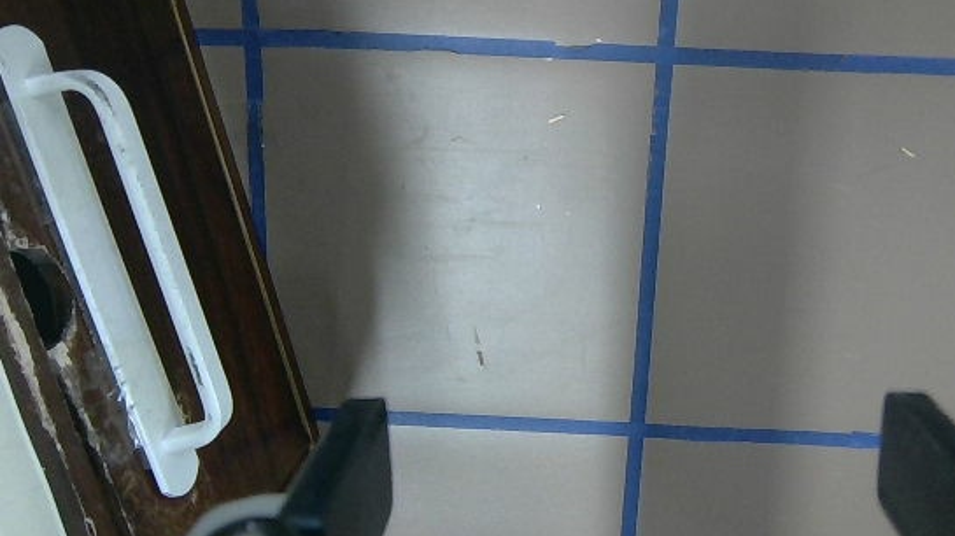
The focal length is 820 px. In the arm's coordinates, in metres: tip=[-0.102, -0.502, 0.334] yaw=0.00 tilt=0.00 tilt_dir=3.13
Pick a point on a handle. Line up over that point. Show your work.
Handle: at (162, 235)
Where the gripper would land: (608, 165)
Gap right in the picture ≈ -0.182 m
Gap up in the picture ≈ -0.003 m
Picture right, in the arm's axes = (cos(yaw), sin(yaw)) = (cos(0.00), sin(0.00)) = (1.000, 0.000)
Picture up, in the arm's axes = (-sin(yaw), cos(yaw)) = (0.000, 1.000)
Move = gap right × picture right + gap up × picture up = -0.182 × (1.000, 0.000) + (-0.003) × (0.000, 1.000) = (-0.182, -0.003) m
Goal = tip + move = (-0.102, -0.502) + (-0.182, -0.003) = (-0.284, -0.505) m
Distance to move = √((-0.182)² + (-0.003)²) = 0.182 m
Lined up already (within 0.02 m)? 0.182 ≥ 0.02, so no
